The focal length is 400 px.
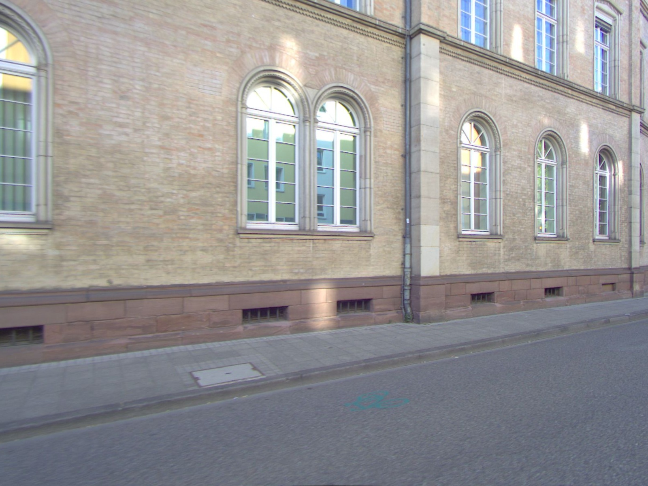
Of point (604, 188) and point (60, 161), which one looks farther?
point (604, 188)

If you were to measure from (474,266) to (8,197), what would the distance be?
8809 mm

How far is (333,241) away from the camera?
773 centimetres

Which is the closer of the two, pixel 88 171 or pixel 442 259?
pixel 88 171

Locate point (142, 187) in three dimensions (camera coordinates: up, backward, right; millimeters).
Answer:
(802, -6070, -2707)

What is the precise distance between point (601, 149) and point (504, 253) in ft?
19.4

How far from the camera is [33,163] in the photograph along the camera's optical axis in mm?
5441

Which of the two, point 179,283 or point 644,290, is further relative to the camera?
point 644,290

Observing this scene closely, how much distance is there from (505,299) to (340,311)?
4477 millimetres

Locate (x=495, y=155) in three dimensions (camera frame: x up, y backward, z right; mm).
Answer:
(2037, -9578, 4188)

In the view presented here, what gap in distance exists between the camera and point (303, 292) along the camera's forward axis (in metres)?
7.27

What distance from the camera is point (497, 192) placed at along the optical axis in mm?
9612

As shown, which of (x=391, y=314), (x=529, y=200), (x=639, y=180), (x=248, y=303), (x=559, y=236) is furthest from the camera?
(x=639, y=180)

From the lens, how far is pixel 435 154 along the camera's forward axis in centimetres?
860

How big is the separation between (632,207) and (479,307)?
26.2ft

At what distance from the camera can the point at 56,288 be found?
18.1 ft

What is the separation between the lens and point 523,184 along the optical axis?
398 inches

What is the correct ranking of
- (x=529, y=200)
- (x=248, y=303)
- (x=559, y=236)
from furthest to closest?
1. (x=559, y=236)
2. (x=529, y=200)
3. (x=248, y=303)

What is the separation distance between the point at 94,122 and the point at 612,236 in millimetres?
14078

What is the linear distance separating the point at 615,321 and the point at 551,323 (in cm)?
210

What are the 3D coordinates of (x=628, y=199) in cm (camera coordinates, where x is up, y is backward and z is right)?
(138, -1276, 1000)

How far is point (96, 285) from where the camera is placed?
5.78 m

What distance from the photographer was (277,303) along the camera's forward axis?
7.31 m
